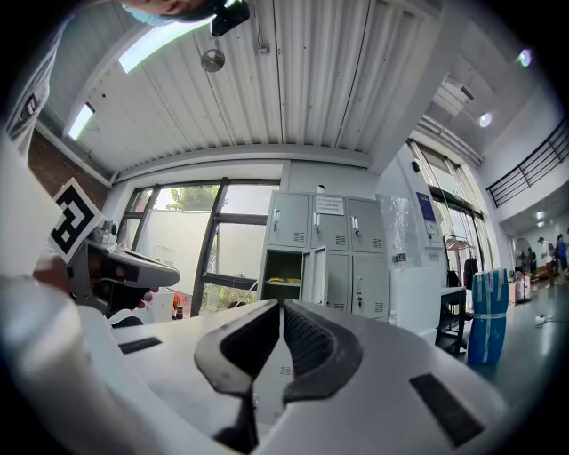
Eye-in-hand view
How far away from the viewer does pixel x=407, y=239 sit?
Approximately 90 centimeters
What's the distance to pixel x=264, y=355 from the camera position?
Approximately 8 centimeters
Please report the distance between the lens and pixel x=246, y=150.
Approximately 167 centimeters
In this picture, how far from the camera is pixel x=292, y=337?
Approximately 9 centimeters
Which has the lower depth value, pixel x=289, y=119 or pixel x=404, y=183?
Pixel x=289, y=119
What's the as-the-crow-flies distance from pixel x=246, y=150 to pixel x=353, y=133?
Approximately 145 centimeters
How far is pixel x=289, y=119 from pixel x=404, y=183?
Approximately 187 centimeters
